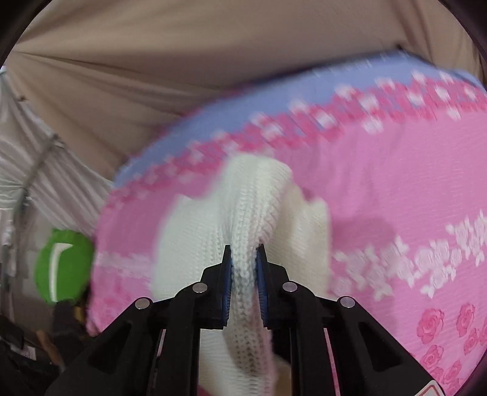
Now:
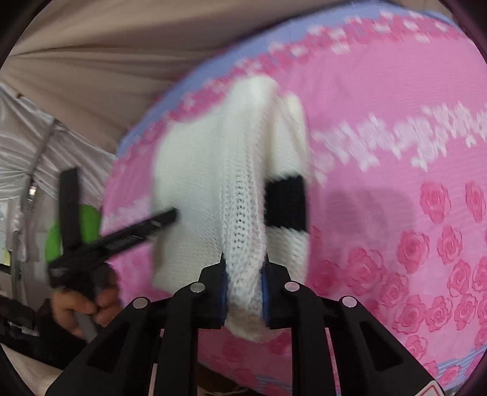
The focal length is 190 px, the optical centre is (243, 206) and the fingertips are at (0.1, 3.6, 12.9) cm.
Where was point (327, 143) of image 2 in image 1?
[348, 265]
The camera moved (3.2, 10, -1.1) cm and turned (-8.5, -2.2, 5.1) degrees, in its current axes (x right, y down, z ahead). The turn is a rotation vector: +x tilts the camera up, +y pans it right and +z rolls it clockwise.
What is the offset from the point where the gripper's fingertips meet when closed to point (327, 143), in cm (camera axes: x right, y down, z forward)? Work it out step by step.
Same point in image 1: (348, 265)
Lens distortion: too large to triangulate
Estimated depth ≈ 19.7 cm
Right of the camera ≈ 9.8 cm
Down from the camera ≈ -7.3 cm
From the fingertips = (right, down, depth) - fingertips = (9.8, -7.3, 19.7) - (0.1, 3.6, 12.9) = (9.7, -10.9, 6.8) cm
Is that point where the fingertips would close? no
